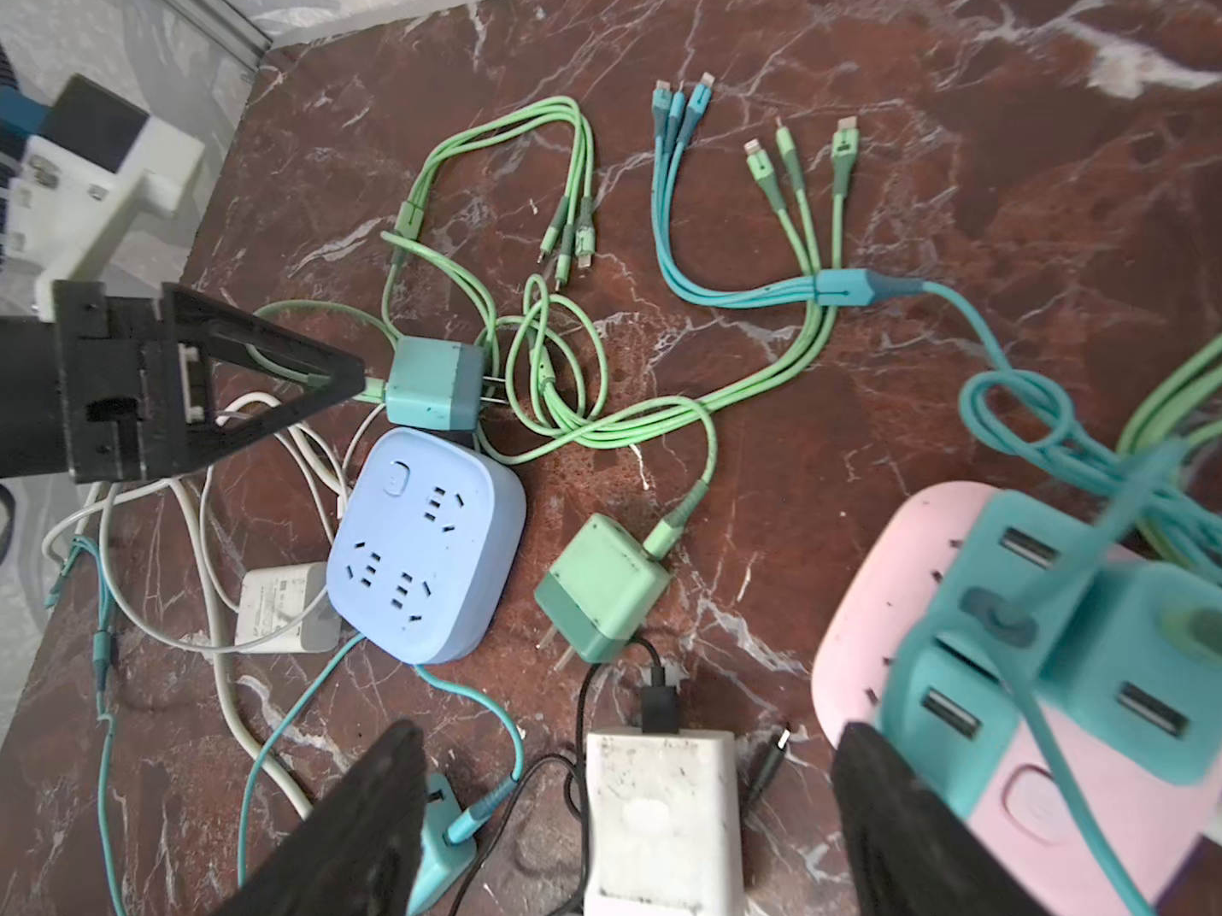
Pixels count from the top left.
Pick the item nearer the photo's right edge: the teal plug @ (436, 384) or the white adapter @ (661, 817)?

The white adapter.

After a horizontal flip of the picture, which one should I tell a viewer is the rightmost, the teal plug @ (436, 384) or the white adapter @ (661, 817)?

The teal plug.

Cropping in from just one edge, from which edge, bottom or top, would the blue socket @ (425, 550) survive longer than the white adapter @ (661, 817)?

Bottom.

